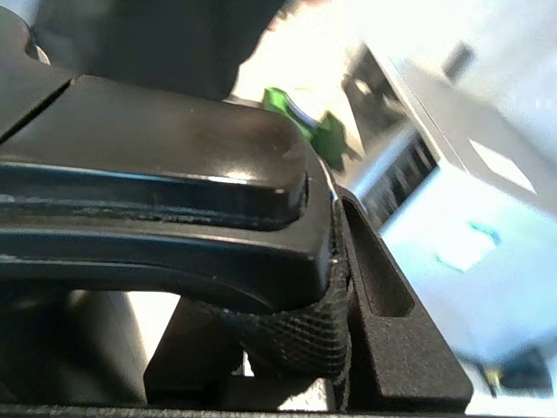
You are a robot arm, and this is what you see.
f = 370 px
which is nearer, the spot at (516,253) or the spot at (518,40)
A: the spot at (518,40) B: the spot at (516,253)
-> B
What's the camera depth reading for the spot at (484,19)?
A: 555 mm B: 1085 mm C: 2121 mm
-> B
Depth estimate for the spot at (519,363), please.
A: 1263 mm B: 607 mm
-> B
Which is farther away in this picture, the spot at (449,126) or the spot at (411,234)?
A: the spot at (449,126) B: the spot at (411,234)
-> A
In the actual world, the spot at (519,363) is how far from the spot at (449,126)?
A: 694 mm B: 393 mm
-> B
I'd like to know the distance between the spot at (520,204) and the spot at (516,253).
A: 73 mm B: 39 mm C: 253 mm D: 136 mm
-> A
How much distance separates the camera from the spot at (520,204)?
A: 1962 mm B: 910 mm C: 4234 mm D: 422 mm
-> D
